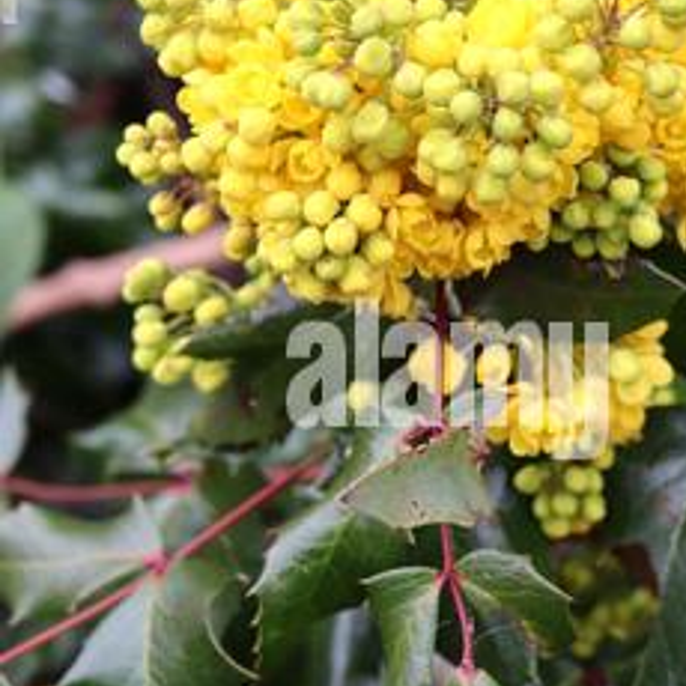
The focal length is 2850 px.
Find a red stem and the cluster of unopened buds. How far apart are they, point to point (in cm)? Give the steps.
Red stem: pixel (445, 529), depth ≈ 29.3 cm
Cluster of unopened buds: pixel (460, 73), depth ≈ 27.2 cm
Gap across the image ≈ 4.4 cm
Depth gap = 29.3 - 27.2 = 2.1 cm
Distance = √(gap across the image² + depth gap²) = √(4.4² + 2.1²) = 4.9 cm
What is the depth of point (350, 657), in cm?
36.0
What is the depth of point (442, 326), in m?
0.294
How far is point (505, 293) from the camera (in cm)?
29.9
